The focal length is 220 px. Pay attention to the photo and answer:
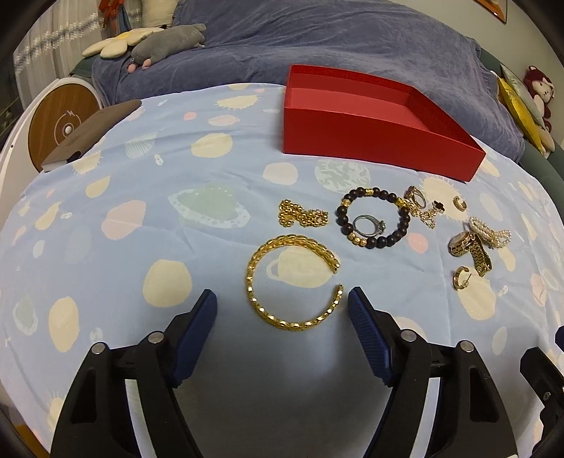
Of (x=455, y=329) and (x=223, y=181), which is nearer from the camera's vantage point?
(x=455, y=329)

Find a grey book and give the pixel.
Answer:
(90, 131)

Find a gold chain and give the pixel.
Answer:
(302, 215)

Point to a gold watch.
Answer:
(473, 248)

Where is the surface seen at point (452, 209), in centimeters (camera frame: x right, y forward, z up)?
(17.4, 17.4, 2.2)

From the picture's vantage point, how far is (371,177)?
18.7 cm

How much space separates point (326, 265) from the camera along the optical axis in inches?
5.33

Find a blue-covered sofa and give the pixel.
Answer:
(318,44)

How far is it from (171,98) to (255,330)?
0.42 metres

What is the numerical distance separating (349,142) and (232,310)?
0.17 meters

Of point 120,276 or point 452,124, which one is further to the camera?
point 452,124

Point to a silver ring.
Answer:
[368,227]

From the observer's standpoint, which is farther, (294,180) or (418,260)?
(294,180)

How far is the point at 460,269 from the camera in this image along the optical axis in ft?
0.41

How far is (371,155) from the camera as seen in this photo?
19.8cm

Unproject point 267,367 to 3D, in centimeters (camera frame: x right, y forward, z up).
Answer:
(-0.8, 9.7, -7.1)

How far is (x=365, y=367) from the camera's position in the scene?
96mm

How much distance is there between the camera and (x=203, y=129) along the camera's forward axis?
0.23 m

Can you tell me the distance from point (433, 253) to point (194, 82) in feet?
3.06

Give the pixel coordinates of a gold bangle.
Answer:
[261, 310]

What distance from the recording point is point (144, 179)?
0.18m

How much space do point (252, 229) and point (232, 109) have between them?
0.700ft

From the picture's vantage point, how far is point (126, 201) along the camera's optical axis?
165 mm
